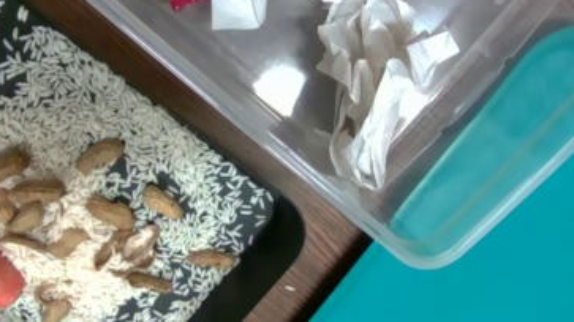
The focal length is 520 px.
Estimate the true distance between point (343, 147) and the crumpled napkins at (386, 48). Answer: Roughly 4.9 cm.
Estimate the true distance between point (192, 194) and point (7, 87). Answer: Roughly 11.2 cm.
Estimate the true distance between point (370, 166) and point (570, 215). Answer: Roughly 17.5 cm.
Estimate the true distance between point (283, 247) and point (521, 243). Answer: Roughly 16.5 cm.
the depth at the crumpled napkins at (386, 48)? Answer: Roughly 23.9 cm.
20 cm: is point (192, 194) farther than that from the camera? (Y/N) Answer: Y.
